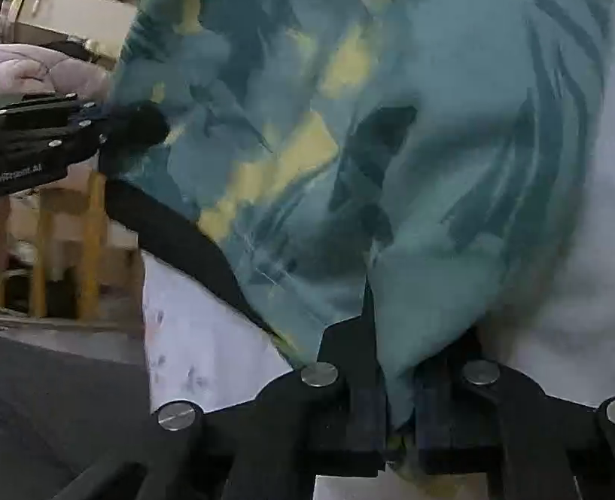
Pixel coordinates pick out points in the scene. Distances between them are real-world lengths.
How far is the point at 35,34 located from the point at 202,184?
2.290m

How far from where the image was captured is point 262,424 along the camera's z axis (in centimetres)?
7.5

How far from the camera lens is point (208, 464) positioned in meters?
0.073

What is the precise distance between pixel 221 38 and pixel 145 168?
0.085 meters

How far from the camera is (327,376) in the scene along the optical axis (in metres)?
0.088

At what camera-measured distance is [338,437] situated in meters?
0.077

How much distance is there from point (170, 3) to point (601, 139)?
0.216m

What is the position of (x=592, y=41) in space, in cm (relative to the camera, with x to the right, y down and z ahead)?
(6.6, -4.8, 8.6)

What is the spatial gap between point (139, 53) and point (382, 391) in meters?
0.225

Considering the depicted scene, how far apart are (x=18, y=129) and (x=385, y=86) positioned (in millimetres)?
220

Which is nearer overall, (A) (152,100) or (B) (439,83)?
(B) (439,83)

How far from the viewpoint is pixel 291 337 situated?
14.4 cm

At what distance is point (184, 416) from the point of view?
76 millimetres

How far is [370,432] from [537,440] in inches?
1.11

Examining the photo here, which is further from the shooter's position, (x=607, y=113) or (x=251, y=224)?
(x=251, y=224)

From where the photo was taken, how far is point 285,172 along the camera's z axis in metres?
0.158

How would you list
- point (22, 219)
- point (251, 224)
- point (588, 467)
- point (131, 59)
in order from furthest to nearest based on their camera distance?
point (22, 219) > point (131, 59) > point (251, 224) > point (588, 467)

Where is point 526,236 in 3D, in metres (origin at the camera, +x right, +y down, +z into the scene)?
(0.047, -0.002, 0.093)

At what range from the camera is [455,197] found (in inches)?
3.80

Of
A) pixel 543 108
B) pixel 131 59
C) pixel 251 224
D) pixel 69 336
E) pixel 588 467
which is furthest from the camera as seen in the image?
pixel 69 336

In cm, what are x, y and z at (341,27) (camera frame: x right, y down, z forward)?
(1.0, -7.4, 14.3)

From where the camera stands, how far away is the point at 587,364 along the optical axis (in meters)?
0.096
